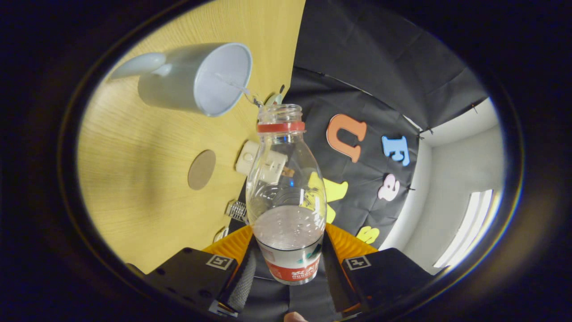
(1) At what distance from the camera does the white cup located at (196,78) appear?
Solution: around 82 mm
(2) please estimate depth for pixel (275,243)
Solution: around 94 mm
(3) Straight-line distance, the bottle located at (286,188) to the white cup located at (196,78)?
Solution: around 127 mm
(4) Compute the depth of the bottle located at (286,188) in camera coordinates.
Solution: around 92 mm
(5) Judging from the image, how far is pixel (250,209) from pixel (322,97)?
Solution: around 1001 mm
